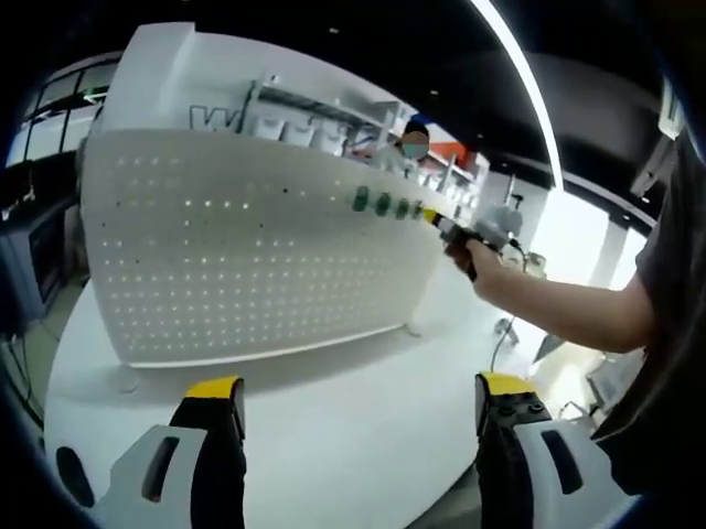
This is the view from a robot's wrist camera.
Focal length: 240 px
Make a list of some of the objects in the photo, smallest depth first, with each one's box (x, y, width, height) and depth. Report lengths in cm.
- white perforated board: [82, 130, 370, 237], 26.0 cm
- green plastic part: [353, 186, 17, 26], 37.1 cm
- green plastic part: [375, 193, 17, 24], 40.4 cm
- green plastic part: [395, 198, 15, 22], 43.7 cm
- white storage bin: [252, 116, 33, 24], 169.1 cm
- white storage bin: [281, 121, 33, 26], 186.6 cm
- white storage bin: [311, 129, 33, 26], 204.1 cm

